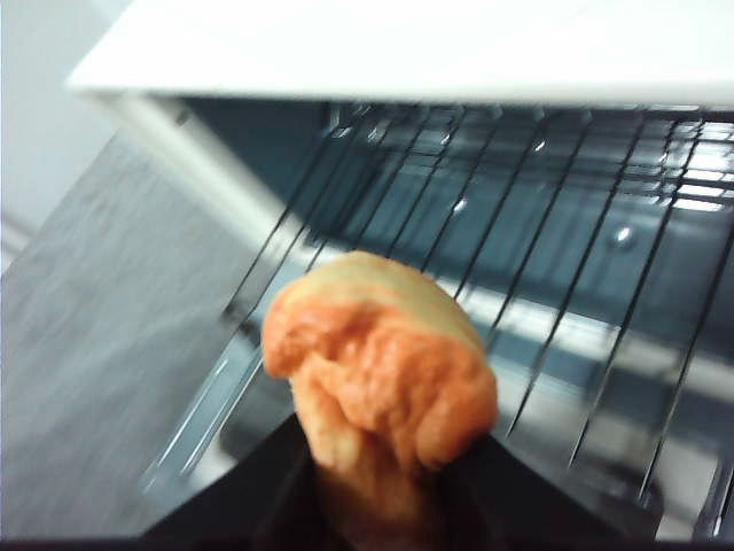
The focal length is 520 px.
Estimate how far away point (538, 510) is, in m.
0.071
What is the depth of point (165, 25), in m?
0.210
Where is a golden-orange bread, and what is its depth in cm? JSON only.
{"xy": [379, 350], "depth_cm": 8.1}
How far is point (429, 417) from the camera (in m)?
0.081
